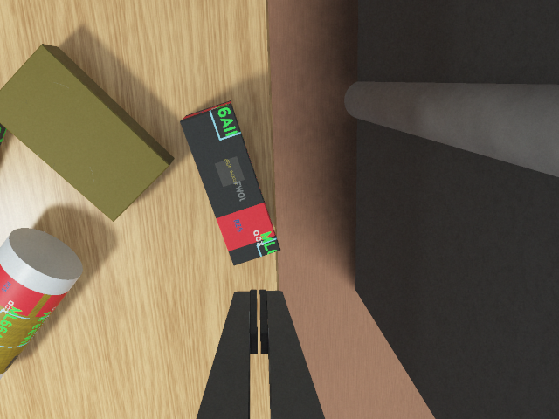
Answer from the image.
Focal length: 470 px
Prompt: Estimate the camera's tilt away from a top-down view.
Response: 17°

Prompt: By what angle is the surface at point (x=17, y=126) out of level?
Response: 0°

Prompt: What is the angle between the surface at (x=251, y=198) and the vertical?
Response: 90°

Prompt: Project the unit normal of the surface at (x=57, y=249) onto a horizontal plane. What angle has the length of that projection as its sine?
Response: 90°

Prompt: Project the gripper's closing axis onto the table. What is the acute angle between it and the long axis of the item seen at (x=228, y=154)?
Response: 73°

